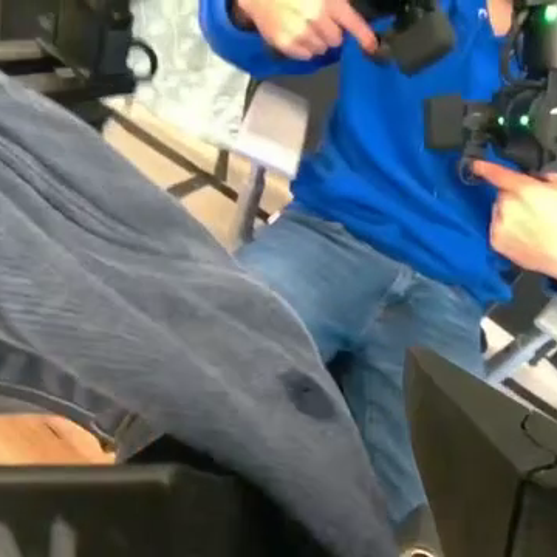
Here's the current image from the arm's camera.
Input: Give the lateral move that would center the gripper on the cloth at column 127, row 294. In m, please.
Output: Left 0.042 m
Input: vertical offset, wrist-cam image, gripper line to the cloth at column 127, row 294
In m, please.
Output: Up 0.025 m
